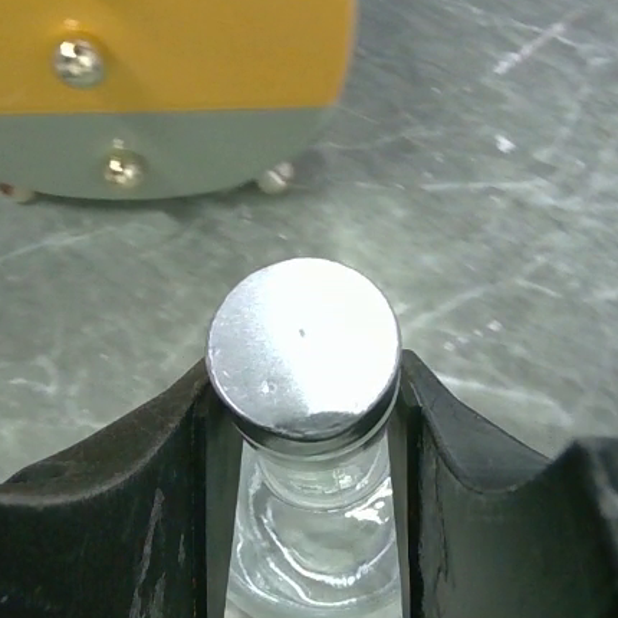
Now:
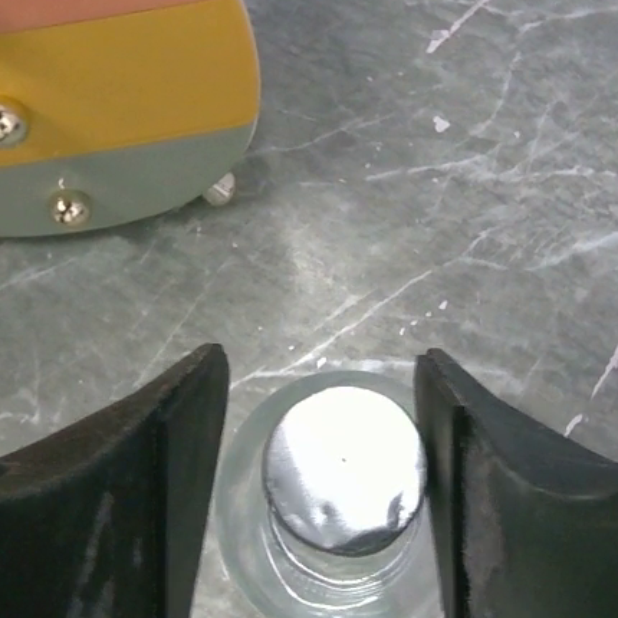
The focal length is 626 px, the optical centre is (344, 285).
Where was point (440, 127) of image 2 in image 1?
[503, 146]
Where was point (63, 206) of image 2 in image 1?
[118, 166]
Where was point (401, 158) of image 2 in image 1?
[462, 172]
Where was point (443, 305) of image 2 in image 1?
[493, 325]
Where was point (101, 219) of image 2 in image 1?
[153, 187]
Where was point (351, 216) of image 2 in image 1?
[405, 223]
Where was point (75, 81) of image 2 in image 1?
[164, 28]
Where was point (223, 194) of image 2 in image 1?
[277, 182]
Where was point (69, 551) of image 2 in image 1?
on the gripper
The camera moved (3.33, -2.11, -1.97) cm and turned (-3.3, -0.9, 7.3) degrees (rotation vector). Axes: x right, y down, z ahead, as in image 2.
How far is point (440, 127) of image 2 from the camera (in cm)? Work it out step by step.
In image 1: (503, 146)
Lens distortion: small
Corrected for the turn = (503, 146) rotated by (3.3, 0.9, -7.3) degrees = (494, 87)
Disparity in x = 494 - 440 = 54 px
Pixels from centre = 494 - 344 = 150 px
Depth = (focal length * move right - pixels from centre * move ahead) / disparity = (626 * 3.33 - 150 * (-1.97)) / 54 = (2084.58 - (-295.5)) / 54 = 2380.08 / 54 = 44.1 cm
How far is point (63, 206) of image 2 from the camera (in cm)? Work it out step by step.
In image 1: (118, 166)
Lens distortion: small
Corrected for the turn = (118, 166) rotated by (3.3, 0.9, -7.3) degrees = (111, 158)
Disparity in x = 111 - 63 = 48 px
Pixels from centre = 111 - 344 = -233 px
Depth = (focal length * move right - pixels from centre * move ahead) / disparity = (626 * 3.33 - (-233) * (-1.97)) / 48 = (2084.58 - 459.01) / 48 = 1625.57 / 48 = 33.9 cm
